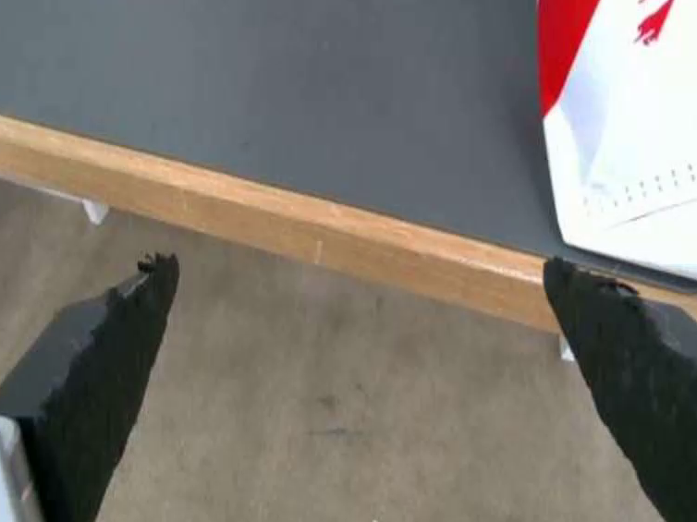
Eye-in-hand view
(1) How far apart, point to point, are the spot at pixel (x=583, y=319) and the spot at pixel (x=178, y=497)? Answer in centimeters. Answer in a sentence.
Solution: The 3D distance between the spot at pixel (x=583, y=319) and the spot at pixel (x=178, y=497) comes to 87.8 centimeters.
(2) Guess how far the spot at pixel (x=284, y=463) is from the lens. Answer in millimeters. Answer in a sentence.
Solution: The distance between the lens and the spot at pixel (x=284, y=463) is 894 millimeters.
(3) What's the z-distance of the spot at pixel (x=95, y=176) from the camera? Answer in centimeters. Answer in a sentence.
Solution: Along the camera's viewing axis, the spot at pixel (x=95, y=176) is 22.3 centimeters out.
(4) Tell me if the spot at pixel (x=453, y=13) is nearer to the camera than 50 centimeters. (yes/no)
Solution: Yes.
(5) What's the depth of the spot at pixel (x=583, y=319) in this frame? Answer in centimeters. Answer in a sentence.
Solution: In camera coordinates, the spot at pixel (x=583, y=319) has a depth of 11.4 centimeters.
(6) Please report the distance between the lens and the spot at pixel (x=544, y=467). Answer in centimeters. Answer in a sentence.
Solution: The spot at pixel (x=544, y=467) appears at a camera distance of 94.5 centimeters.
